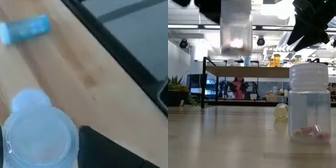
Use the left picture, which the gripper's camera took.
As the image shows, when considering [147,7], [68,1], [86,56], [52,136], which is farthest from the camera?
[147,7]

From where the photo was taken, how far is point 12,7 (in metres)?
0.379

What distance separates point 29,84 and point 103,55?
0.097 metres

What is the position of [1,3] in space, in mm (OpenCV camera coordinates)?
(-121, -119, 383)

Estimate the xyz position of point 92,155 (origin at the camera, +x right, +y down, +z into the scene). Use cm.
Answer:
(0.2, 2.3, 8.9)

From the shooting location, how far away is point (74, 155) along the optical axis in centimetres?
10.2

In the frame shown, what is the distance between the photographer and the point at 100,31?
1.167 feet

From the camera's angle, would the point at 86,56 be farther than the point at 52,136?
Yes

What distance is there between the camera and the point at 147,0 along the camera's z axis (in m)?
1.722

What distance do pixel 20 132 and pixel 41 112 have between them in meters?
0.012

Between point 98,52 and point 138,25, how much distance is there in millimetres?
1301

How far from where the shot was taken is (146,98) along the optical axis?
0.299m

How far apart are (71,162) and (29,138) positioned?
1.8 centimetres

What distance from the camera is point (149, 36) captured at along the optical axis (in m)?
1.524

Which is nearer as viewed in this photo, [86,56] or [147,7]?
[86,56]

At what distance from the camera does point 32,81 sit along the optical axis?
0.981 feet

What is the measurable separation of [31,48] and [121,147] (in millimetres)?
261

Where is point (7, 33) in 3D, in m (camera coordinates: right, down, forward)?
(-0.094, -0.062, 0.319)

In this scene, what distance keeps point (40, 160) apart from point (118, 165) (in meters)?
0.032

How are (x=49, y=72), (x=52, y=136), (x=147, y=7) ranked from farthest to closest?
1. (x=147, y=7)
2. (x=49, y=72)
3. (x=52, y=136)

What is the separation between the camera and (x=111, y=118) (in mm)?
280

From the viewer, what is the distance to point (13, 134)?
0.099m

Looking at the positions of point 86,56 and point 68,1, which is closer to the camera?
point 86,56
